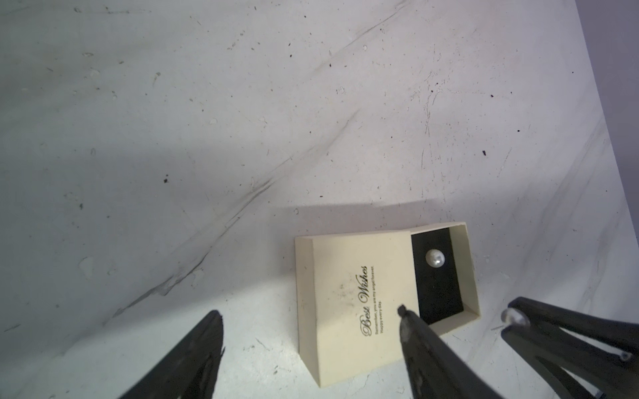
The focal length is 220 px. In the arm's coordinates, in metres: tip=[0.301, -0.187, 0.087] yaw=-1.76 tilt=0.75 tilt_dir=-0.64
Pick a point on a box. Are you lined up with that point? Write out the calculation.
Box: at (362, 273)
Where the gripper would land, going straight down: (278, 291)
Offset right in the picture ≈ 0.048 m
Offset up in the picture ≈ 0.013 m
Picture right, in the arm's axes = (cos(yaw), sin(yaw)) = (cos(-1.76), sin(-1.76)) = (-0.188, -0.982)
Picture up, in the arm's axes = (-sin(yaw), cos(yaw)) = (0.982, -0.188)
Move = offset right × picture right + offset up × picture up = 0.048 × (-0.188, -0.982) + 0.013 × (0.982, -0.188) = (0.004, -0.050) m
Goal = tip + move = (0.301, -0.187) + (0.004, -0.050) = (0.305, -0.237) m
Distance to move = √(0.004² + (-0.050)²) = 0.050 m
Lined up (within 0.02 m)? 0.050 ≥ 0.02, so no
